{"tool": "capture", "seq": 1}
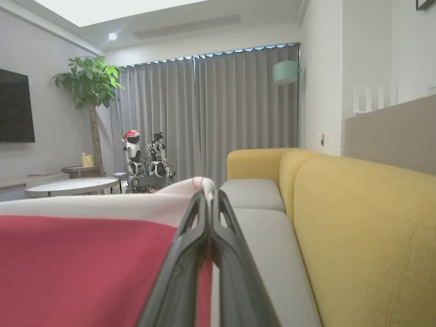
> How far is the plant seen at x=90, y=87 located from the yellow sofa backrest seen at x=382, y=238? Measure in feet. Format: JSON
{"estimate_ft": 11.8}
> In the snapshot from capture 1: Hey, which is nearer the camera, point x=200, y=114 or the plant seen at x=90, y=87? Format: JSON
{"estimate": "plant seen at x=90, y=87"}
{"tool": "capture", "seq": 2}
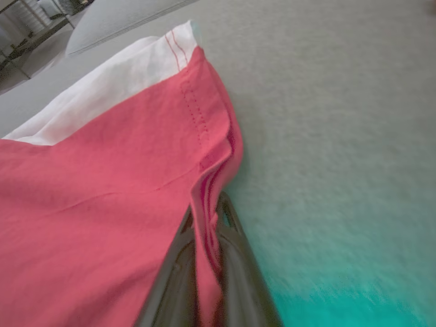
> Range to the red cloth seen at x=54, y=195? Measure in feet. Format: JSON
{"estimate_ft": 0.4}
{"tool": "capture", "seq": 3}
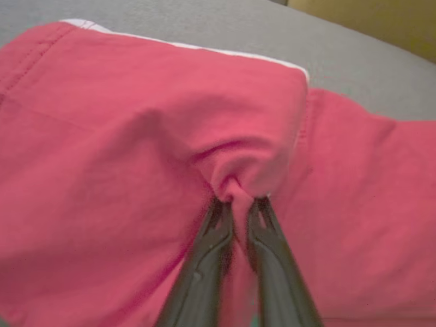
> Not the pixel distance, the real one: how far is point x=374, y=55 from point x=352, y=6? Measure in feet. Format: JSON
{"estimate_ft": 0.4}
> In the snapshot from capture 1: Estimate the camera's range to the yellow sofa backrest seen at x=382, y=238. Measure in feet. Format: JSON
{"estimate_ft": 1.3}
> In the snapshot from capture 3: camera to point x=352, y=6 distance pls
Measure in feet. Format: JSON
{"estimate_ft": 1.3}
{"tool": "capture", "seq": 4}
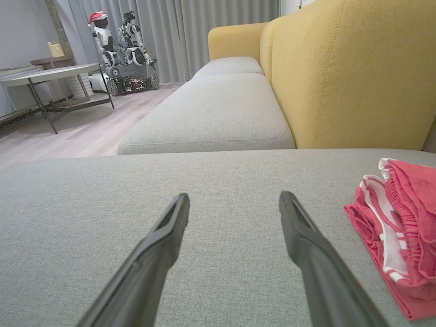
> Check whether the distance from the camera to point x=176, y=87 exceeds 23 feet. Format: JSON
{"estimate": false}
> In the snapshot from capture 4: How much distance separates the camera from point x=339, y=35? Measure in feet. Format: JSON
{"estimate_ft": 1.5}
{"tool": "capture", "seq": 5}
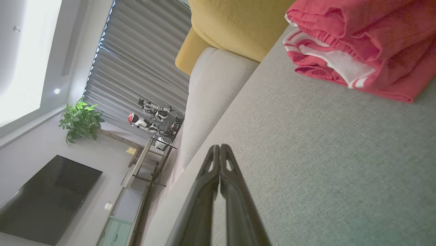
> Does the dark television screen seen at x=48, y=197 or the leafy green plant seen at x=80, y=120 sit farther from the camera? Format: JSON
{"estimate": "leafy green plant"}
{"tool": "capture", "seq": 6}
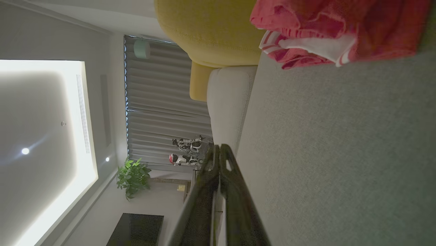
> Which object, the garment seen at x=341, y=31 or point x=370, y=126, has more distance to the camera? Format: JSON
{"estimate": "point x=370, y=126"}
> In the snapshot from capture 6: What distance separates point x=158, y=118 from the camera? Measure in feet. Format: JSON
{"estimate_ft": 12.9}
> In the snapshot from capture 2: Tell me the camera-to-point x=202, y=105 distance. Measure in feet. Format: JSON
{"estimate_ft": 0.4}
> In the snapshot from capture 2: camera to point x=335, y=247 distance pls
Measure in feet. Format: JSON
{"estimate_ft": 0.3}
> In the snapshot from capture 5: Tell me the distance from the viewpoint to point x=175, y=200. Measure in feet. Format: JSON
{"estimate_ft": 1.6}
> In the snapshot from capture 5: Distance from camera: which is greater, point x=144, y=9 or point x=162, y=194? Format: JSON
{"estimate": "point x=144, y=9"}
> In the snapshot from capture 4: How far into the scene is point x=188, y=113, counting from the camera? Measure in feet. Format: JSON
{"estimate_ft": 2.6}
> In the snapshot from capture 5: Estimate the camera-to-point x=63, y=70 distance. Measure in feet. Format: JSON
{"estimate_ft": 10.1}
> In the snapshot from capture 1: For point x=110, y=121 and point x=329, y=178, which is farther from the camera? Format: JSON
{"estimate": "point x=110, y=121"}
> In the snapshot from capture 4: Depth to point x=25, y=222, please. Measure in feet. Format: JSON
{"estimate_ft": 1.1}
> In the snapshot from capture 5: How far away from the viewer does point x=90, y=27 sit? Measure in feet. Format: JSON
{"estimate_ft": 10.1}
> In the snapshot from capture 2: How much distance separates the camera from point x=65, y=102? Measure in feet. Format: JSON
{"estimate_ft": 0.5}
